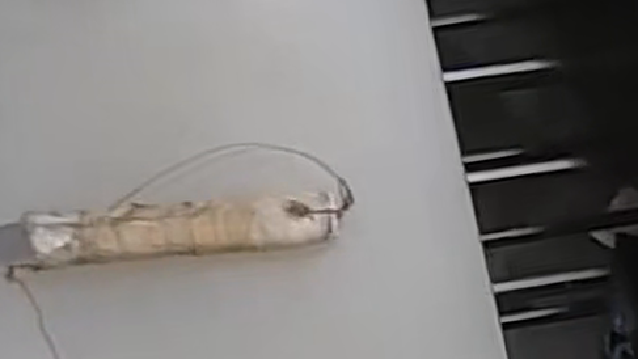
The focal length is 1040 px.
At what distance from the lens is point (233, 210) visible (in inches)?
18.46

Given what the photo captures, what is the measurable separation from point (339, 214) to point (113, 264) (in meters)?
0.10

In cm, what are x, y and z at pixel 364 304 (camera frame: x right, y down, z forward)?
(2.1, 5.8, 48.2)

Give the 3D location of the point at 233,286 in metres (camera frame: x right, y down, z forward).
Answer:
(-0.039, 0.049, 0.480)

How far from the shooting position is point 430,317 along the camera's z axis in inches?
18.85

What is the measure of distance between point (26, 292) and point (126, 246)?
4.8cm

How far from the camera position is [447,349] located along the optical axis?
0.48 meters

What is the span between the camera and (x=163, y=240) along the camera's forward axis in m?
0.47

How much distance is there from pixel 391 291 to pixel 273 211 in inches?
2.64

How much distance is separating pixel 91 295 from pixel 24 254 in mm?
35

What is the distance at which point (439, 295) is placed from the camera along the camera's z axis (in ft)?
1.57

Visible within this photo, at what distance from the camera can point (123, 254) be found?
1.529 feet

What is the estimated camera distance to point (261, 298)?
1.575 feet

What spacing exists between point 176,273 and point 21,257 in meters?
0.07

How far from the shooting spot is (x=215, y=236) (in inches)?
18.35

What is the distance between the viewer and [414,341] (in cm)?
47.9

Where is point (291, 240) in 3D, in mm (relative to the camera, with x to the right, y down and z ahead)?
(-12, 28, 469)
